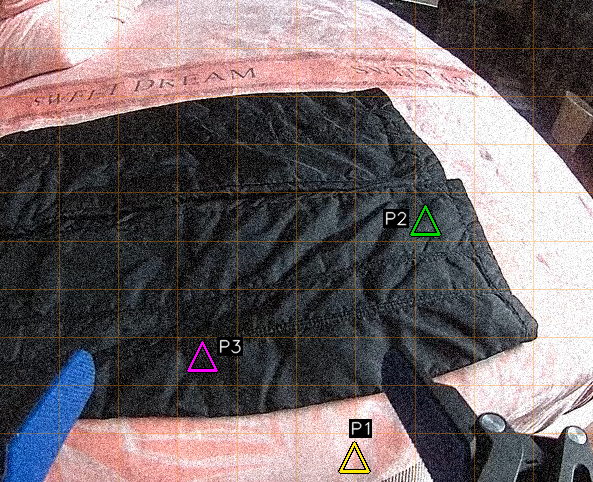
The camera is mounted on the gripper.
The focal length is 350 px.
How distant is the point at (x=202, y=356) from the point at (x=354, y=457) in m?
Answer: Close to 0.134 m.
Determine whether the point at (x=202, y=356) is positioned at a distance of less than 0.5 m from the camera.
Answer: Yes.
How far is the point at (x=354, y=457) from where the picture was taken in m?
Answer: Depth: 0.214 m.
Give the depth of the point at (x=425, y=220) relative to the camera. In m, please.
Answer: It's roughly 0.331 m from the lens.
